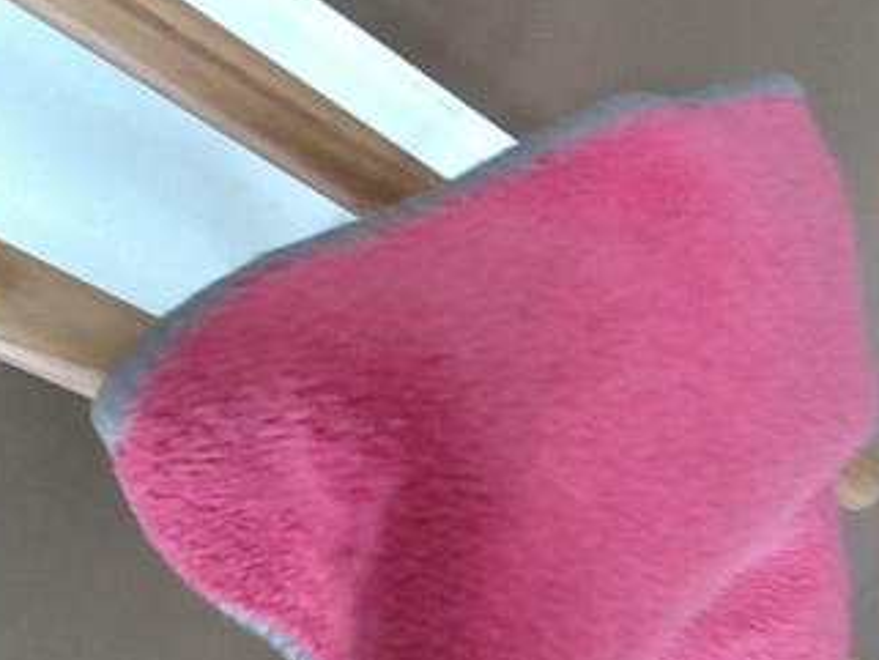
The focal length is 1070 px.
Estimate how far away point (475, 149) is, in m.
0.29
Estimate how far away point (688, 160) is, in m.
0.15
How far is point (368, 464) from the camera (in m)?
0.14
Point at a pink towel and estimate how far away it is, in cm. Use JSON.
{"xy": [502, 442], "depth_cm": 13.5}
